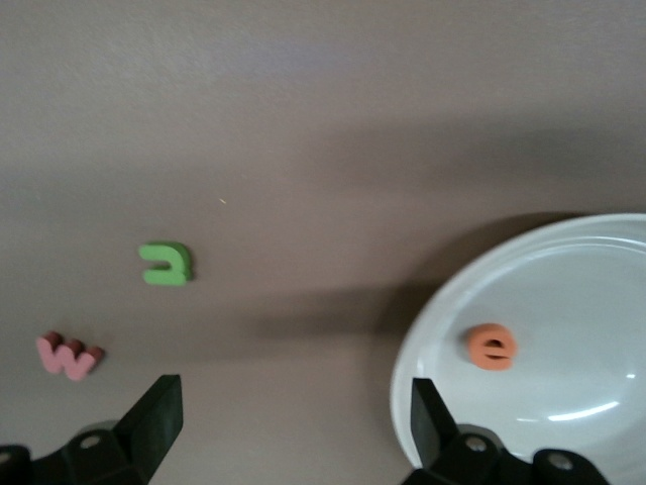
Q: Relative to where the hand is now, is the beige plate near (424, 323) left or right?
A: Right
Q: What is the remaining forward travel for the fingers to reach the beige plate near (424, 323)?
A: Roughly 0.032 m
